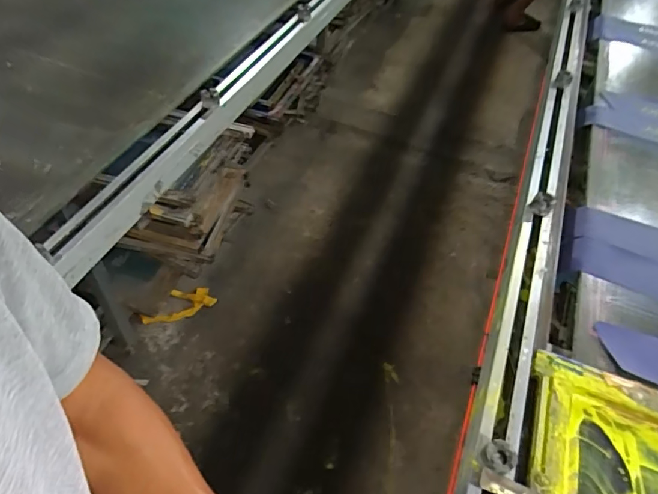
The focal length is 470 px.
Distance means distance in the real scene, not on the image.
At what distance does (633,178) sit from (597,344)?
42.0 centimetres

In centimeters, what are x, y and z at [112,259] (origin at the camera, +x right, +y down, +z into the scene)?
(-64.4, 3.7, 136.0)

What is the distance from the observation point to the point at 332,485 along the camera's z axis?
1252 millimetres

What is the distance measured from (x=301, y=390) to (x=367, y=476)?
0.299 meters

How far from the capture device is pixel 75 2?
1164 mm

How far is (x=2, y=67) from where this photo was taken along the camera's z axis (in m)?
1.002

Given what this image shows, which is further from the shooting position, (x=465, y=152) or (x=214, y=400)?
(x=465, y=152)

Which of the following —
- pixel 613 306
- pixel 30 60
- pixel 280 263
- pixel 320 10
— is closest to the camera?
pixel 613 306

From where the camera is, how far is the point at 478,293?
1.670 meters

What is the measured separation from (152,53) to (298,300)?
34.09 inches

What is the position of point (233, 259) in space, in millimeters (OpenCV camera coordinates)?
(-353, 46, 1695)

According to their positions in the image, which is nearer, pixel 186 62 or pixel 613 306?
pixel 613 306

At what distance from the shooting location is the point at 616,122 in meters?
1.057

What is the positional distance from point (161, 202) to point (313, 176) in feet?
2.742

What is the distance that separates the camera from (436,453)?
133.0 cm

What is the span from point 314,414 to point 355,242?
0.653 metres

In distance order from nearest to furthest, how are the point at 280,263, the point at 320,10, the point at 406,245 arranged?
the point at 320,10 < the point at 280,263 < the point at 406,245

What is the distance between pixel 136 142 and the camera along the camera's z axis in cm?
89.4

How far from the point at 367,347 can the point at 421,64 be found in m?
1.762

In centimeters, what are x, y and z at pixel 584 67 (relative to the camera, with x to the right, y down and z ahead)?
(74.7, -52.7, 139.3)

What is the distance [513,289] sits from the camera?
75.3cm

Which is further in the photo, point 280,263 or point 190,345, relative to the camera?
point 280,263

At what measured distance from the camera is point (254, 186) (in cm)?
185.3
